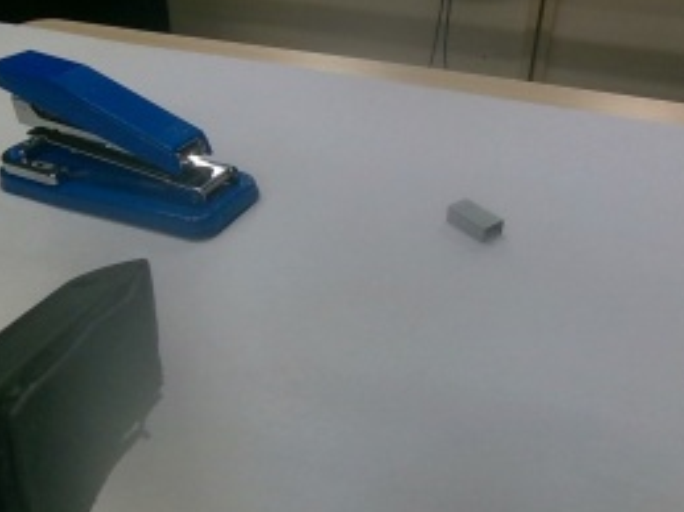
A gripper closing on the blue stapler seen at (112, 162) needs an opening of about 5.9 centimetres.
